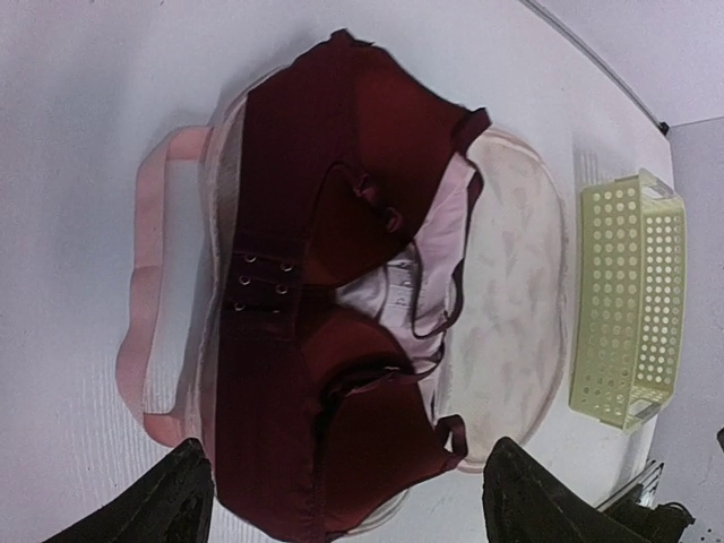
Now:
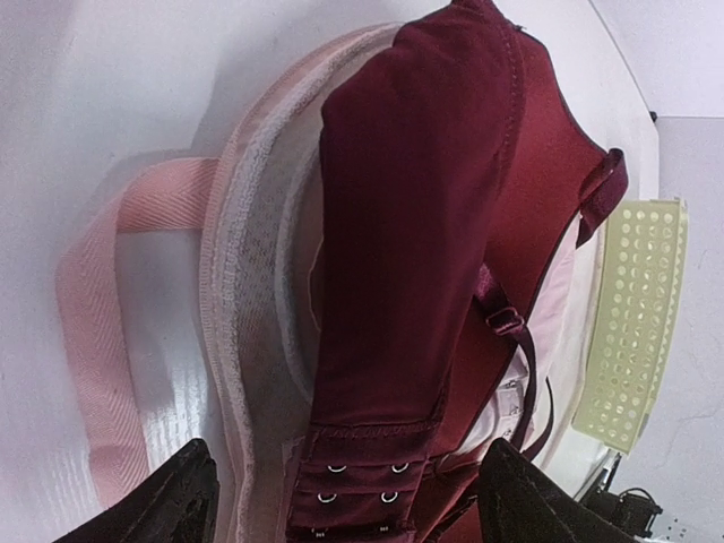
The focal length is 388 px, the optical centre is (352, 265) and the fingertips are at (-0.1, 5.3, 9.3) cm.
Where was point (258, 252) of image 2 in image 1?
[228, 163]
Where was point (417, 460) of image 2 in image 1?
[297, 263]
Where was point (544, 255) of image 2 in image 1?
[430, 183]
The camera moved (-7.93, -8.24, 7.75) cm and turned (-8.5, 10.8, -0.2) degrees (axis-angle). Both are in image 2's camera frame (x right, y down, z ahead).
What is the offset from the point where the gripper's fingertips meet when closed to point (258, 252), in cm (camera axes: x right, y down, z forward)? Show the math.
In image 1: (228, 163)
Lens distortion: too large to triangulate
Depth by eye ≈ 9.8 cm
Right of the camera = (x − centre x) × depth / focal length = (258 − 352) × 9.8 / 388 = -2.4 cm
Down from the camera = (y − centre y) × depth / focal length = (252 − 265) × 9.8 / 388 = -0.3 cm
From the fingertips = (right, down, depth) − fingertips = (-2.4, -0.3, 9.8) − (-0.1, 5.3, 9.3) = (-2.3, -5.6, 0.5) cm
Between the fingers? no
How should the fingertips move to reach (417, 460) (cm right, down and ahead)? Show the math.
In image 1: (297, 263)
Lens distortion: too large to triangulate
Depth by eye ≈ 9.8 cm
Right of the camera ≈ 1.8 cm
Down from the camera ≈ 5.4 cm
From the fingertips = (right, down, depth) − fingertips = (1.8, 5.4, 9.8) − (-0.1, 5.3, 9.3) = (1.9, 0.1, 0.5) cm
Between the fingers? yes
